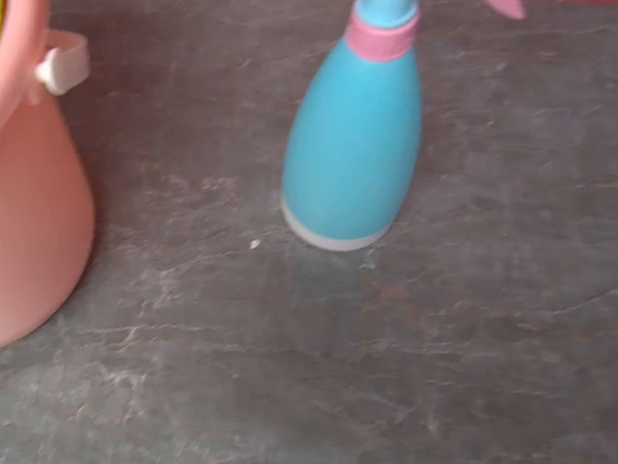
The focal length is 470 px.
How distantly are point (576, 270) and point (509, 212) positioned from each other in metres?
0.053

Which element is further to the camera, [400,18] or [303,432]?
[303,432]

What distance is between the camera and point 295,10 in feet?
1.550

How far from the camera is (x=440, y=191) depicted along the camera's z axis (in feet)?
1.255

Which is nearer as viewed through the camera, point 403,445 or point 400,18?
point 400,18

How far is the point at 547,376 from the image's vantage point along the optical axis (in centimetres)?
32.2

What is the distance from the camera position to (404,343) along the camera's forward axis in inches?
12.70

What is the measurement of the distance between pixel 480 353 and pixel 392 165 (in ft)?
0.415

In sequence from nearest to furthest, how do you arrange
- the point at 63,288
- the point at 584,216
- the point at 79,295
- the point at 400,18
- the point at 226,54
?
1. the point at 400,18
2. the point at 63,288
3. the point at 79,295
4. the point at 584,216
5. the point at 226,54

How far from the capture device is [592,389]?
12.67 inches

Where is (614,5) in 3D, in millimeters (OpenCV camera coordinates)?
(250, -179, 492)

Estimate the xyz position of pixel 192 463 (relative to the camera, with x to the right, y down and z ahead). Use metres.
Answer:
(-0.070, 0.130, 0.269)

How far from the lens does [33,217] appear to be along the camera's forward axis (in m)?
0.220

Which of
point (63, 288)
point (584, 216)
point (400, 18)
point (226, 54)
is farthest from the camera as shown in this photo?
point (226, 54)

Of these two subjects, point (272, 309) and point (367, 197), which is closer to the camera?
point (367, 197)

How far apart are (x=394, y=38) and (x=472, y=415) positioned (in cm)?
20.4

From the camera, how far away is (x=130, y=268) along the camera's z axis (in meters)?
0.326

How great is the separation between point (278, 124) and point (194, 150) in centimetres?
7.3

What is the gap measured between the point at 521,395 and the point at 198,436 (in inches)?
7.65

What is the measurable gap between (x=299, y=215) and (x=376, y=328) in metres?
0.086

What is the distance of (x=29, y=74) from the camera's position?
171mm

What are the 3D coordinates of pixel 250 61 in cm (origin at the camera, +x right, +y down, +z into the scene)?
(-5.7, -14.4, 43.7)

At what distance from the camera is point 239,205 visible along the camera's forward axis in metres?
0.361
